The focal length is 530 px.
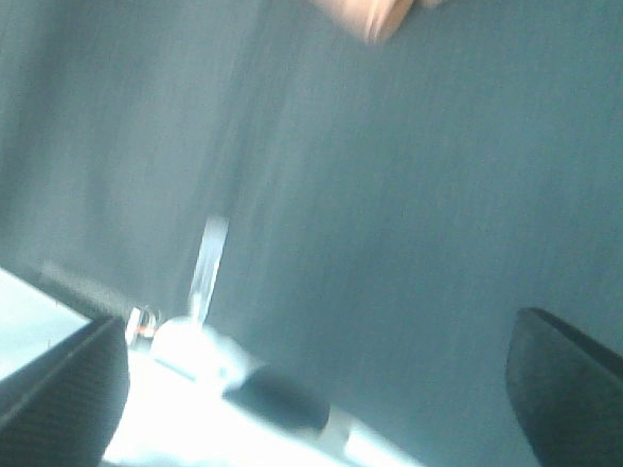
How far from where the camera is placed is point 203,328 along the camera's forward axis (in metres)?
0.422

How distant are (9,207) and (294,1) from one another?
0.316 metres

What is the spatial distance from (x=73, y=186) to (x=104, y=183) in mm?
33

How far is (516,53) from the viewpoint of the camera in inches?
13.04

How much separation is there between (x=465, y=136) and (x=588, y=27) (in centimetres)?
9.4

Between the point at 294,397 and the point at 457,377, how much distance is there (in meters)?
0.120

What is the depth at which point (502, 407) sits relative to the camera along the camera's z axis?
0.347 m

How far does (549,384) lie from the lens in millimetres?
104

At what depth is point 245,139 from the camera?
400 millimetres

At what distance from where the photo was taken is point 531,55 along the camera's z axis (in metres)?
0.328

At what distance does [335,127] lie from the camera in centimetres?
37.5

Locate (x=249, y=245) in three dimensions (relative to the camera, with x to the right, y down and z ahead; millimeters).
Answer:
(-47, 9, 404)

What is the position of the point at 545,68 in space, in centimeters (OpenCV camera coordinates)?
(14.5, -10.2, 32.6)

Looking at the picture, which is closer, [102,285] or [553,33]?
[553,33]

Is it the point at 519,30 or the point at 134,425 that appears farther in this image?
the point at 134,425

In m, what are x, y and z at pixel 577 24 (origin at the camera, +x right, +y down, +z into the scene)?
(0.161, -0.126, 0.319)

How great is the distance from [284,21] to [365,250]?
17.6 cm

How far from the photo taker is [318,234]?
1.261ft

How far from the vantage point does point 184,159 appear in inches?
16.50

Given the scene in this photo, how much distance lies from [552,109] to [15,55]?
449 mm
